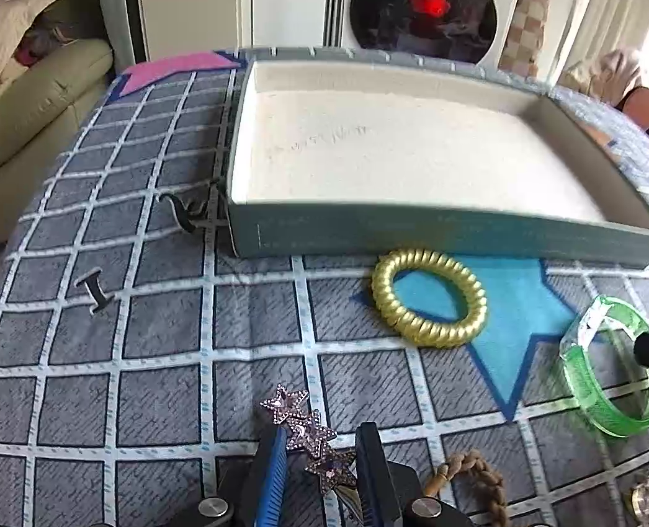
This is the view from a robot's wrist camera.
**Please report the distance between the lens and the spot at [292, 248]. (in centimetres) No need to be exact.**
18

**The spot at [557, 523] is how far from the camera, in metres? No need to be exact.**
0.11

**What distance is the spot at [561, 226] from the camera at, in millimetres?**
183

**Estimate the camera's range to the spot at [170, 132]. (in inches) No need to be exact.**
11

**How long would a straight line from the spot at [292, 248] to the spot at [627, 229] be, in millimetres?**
210

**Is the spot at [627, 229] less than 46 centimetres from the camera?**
yes

